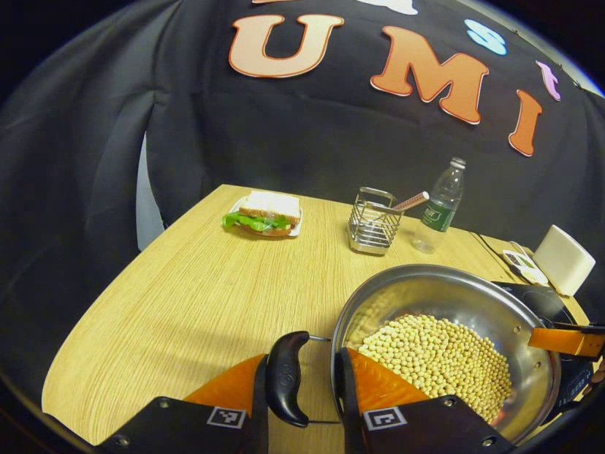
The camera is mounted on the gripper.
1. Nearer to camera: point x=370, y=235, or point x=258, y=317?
point x=258, y=317
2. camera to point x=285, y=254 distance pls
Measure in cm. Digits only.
37.9
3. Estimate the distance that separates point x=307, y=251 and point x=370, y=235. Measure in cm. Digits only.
12.3
